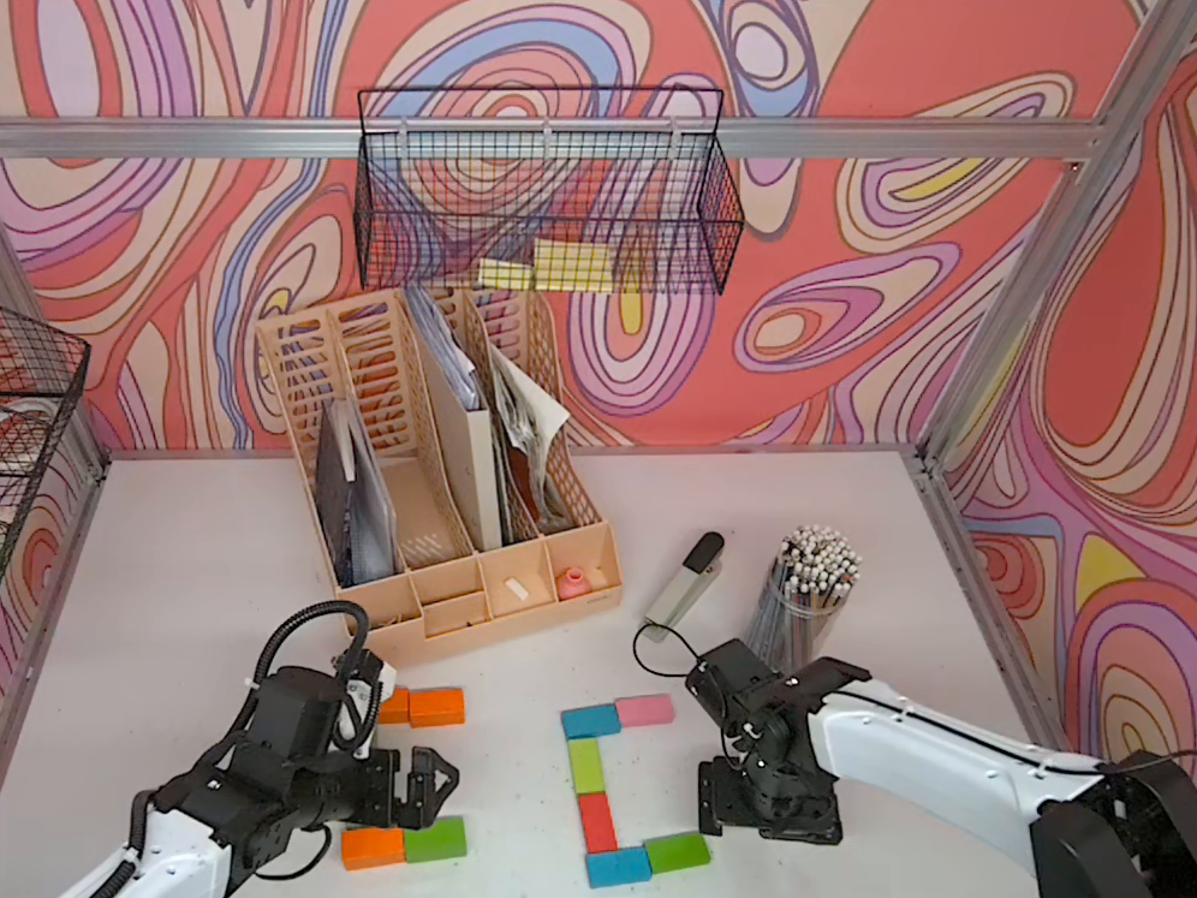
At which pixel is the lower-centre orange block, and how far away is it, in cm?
(362, 850), 86.2 cm
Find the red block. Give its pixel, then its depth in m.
(599, 824), 0.892 m
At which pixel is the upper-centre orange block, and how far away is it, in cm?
(446, 706), 97.1 cm
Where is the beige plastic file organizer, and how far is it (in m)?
(453, 509), 1.051 m
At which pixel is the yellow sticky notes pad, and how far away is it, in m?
(536, 273), 0.867 m
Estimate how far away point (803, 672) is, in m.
0.672
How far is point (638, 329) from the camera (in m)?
1.129
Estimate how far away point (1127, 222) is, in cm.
91.5
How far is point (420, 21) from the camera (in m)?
0.855
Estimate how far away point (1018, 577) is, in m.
1.102
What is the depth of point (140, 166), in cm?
95.4
